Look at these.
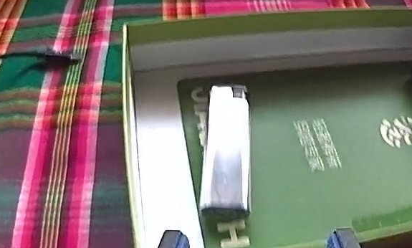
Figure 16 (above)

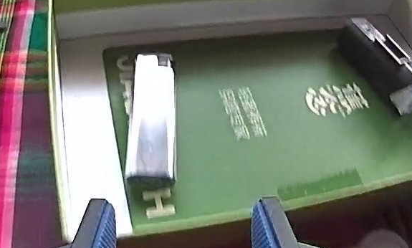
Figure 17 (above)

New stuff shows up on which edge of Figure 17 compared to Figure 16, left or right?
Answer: right
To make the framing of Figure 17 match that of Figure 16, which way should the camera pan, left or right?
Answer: left
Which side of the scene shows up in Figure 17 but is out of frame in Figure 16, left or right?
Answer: right
